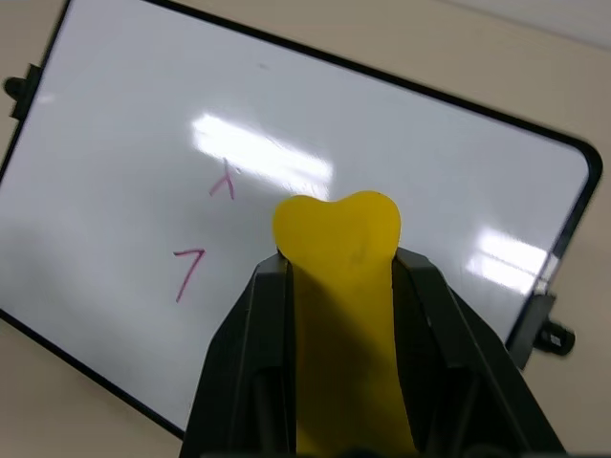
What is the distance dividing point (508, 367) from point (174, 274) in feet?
0.54

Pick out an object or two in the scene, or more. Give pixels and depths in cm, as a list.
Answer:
- yellow eraser (337,250): 9.1 cm

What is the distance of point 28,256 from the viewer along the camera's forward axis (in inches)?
8.24

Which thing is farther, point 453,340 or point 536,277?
point 536,277

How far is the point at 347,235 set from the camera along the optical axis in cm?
9.1

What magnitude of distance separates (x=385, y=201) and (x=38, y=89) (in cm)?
22.4

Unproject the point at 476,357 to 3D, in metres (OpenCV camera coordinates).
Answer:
(0.028, 0.021, 0.063)

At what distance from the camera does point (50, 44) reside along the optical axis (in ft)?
0.70

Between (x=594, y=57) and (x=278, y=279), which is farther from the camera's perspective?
(x=594, y=57)

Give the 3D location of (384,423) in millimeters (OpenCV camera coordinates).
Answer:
(18, 45, 88)

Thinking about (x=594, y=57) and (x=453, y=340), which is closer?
(x=453, y=340)

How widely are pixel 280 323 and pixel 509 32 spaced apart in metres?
0.20

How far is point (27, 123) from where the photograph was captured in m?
0.21

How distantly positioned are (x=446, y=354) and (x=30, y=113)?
0.25m

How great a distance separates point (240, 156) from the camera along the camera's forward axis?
0.610ft

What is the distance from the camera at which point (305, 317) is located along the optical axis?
0.09 meters

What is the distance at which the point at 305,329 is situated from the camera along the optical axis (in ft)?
0.30

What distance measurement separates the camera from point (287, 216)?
0.09 m
